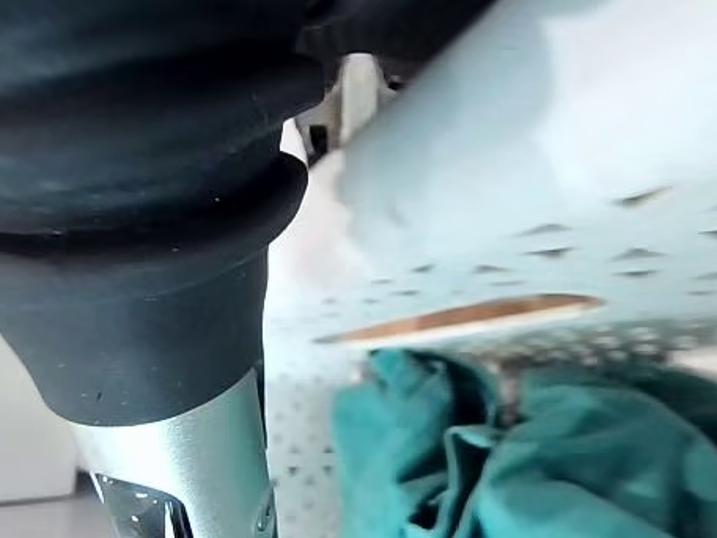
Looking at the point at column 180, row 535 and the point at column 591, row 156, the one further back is the point at column 180, row 535.
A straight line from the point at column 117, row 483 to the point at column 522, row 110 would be 92 mm long.
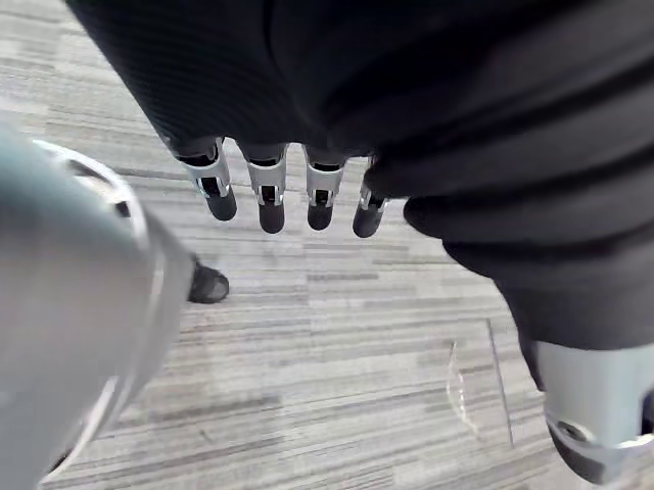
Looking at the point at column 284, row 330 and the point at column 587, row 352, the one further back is the point at column 284, row 330.
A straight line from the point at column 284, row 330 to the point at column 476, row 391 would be 469 mm long.
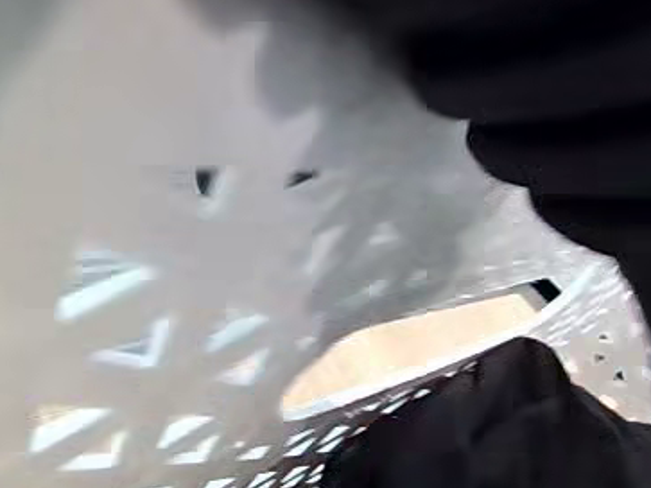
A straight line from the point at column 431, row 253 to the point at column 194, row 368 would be 46 mm long.
